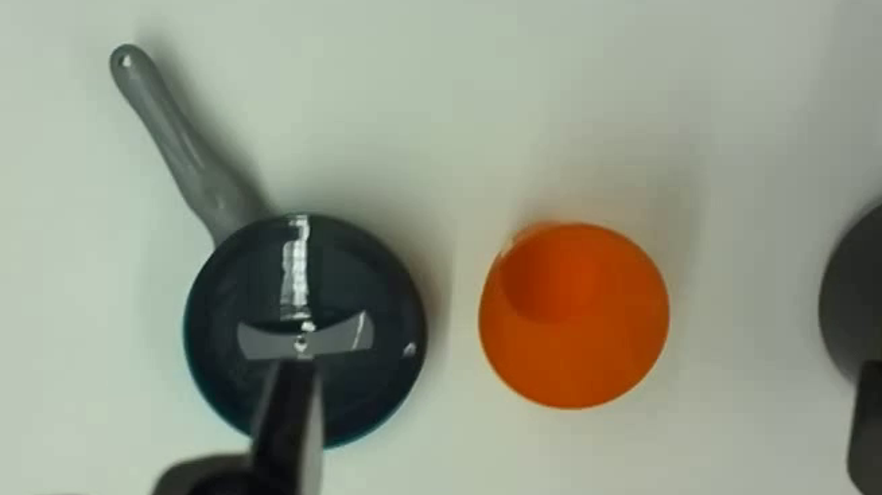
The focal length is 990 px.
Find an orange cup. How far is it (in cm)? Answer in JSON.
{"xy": [577, 297], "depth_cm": 48.3}
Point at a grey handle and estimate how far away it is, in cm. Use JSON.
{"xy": [222, 199], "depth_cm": 46.0}
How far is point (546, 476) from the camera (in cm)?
51.6
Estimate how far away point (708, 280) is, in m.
0.49
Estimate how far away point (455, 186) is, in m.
0.48
